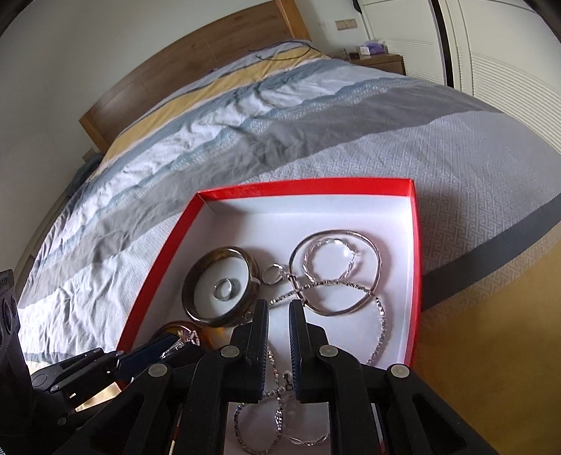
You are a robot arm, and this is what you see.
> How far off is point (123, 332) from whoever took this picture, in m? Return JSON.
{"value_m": 0.150}
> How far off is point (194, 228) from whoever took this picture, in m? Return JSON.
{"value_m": 0.228}
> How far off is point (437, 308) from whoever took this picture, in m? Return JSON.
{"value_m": 0.113}
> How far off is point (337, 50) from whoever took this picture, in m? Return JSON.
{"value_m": 1.327}
